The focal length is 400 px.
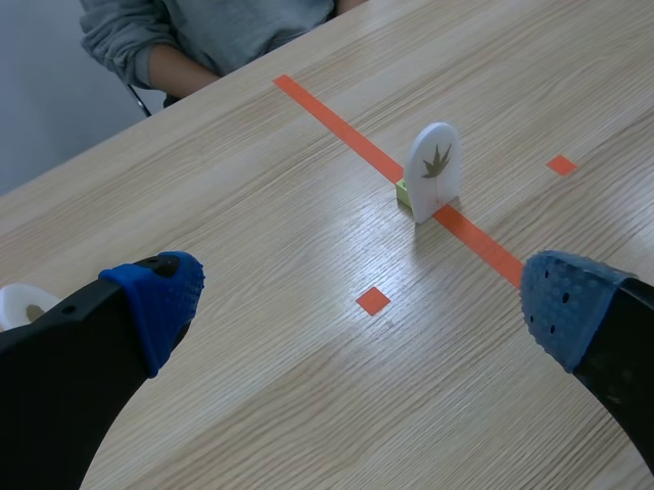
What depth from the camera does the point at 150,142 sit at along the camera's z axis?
0.492 m

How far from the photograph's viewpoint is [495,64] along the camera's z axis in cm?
45.0

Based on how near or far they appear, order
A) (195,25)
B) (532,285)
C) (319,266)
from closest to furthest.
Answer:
(532,285) → (319,266) → (195,25)

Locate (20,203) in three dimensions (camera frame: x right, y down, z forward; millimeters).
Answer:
(-373, -60, 478)

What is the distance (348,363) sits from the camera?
0.303 meters

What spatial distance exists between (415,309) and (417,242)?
6.3 cm

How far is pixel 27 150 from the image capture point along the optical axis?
33.73 inches

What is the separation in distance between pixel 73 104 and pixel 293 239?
0.783 metres

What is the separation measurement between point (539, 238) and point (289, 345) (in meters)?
0.221

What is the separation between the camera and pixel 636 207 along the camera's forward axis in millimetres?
326

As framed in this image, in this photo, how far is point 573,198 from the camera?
34.2cm

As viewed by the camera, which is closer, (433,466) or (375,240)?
(433,466)

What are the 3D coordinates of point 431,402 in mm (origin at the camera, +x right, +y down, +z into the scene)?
(70, 104, 278)

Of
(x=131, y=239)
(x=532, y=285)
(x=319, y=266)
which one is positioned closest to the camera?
(x=532, y=285)

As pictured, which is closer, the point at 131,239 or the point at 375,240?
the point at 375,240

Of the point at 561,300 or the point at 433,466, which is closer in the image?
the point at 561,300

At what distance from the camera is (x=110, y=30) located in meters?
0.609

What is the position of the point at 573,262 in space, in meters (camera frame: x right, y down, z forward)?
(0.055, 0.002, 0.090)

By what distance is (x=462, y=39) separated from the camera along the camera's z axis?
48.7 centimetres

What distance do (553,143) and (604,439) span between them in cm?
25.9

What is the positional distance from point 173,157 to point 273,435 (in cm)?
33.6

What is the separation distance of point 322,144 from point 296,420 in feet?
0.918

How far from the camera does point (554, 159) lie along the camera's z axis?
36.7 centimetres
